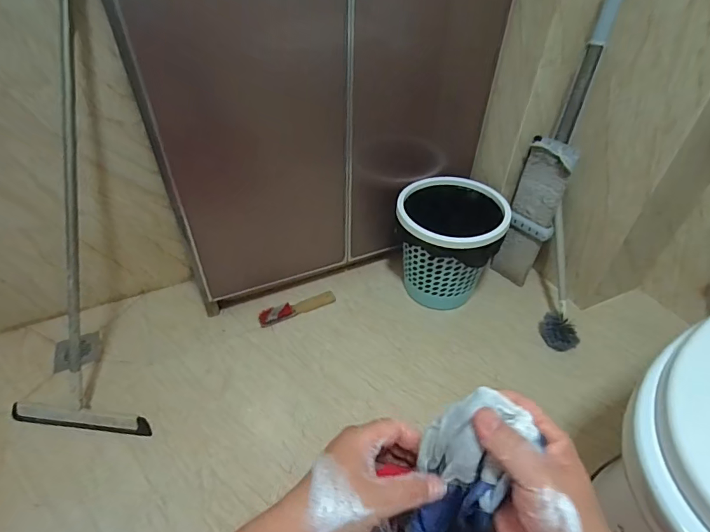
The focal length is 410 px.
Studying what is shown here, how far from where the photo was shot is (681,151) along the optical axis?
0.804 metres

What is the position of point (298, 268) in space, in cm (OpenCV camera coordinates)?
(-15.9, 0.6, 116.3)

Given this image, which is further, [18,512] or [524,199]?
[524,199]

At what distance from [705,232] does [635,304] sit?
23.4cm

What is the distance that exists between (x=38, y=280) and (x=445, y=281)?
3.230ft

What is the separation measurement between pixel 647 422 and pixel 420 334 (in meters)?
0.593

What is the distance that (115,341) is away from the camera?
1040 millimetres

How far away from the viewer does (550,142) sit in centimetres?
96.7

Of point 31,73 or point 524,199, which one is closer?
point 31,73

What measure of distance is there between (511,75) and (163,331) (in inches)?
41.67

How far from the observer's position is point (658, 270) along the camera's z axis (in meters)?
1.085

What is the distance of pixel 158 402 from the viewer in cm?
92.1

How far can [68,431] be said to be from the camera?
864 mm

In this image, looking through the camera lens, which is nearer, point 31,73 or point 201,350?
point 31,73

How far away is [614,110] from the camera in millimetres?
864

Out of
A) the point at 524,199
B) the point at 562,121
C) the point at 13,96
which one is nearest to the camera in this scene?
the point at 13,96

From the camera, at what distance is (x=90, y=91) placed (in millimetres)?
816

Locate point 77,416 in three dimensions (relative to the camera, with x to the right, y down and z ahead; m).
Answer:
(-0.579, 0.313, 0.862)

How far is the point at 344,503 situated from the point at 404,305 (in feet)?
2.787

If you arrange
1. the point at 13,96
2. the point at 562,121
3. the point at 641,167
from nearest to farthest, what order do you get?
1. the point at 13,96
2. the point at 641,167
3. the point at 562,121

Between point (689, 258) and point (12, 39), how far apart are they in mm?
1523

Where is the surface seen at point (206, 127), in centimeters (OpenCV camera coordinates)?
(-30.7, -28.6, 85.4)

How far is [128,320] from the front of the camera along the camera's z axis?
1.089 metres
